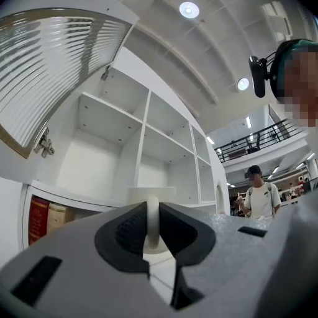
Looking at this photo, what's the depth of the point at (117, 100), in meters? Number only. 0.560
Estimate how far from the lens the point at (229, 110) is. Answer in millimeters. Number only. 3916
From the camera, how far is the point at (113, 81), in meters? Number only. 0.435
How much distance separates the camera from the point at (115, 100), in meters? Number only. 0.558
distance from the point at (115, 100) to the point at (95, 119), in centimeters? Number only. 32.9
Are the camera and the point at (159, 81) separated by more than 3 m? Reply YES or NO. NO
